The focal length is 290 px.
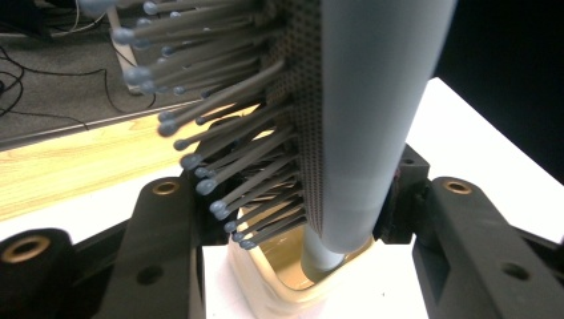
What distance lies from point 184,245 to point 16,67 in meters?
1.646

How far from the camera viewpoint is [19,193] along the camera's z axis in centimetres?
28.1

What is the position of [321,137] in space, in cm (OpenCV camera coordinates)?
(0.9, -0.5, 6.2)

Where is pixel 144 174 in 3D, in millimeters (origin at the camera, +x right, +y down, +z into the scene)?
(-150, 17, 315)

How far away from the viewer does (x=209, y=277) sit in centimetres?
24.8

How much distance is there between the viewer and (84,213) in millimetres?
263

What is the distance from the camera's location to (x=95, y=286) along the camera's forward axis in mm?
65

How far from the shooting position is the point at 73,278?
0.207 ft

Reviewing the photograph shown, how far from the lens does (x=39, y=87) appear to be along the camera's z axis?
46.11 inches

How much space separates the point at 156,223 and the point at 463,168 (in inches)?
16.07

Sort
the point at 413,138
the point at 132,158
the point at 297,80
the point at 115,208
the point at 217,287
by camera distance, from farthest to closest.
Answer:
the point at 413,138, the point at 132,158, the point at 115,208, the point at 217,287, the point at 297,80

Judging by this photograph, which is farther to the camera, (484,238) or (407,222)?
(407,222)

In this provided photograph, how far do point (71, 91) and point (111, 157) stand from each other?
44.60 inches

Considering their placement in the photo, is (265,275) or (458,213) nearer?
(458,213)

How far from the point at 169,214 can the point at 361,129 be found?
0.159ft

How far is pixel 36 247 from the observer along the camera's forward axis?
6.0 centimetres

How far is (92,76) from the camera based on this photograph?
1253 mm

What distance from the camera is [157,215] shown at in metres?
0.069

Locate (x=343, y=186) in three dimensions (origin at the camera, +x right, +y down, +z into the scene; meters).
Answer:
(0.015, 0.007, 0.069)

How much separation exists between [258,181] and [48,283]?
48 millimetres

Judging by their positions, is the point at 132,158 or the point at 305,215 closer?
the point at 305,215

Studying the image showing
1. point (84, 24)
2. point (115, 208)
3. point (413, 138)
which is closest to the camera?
point (115, 208)
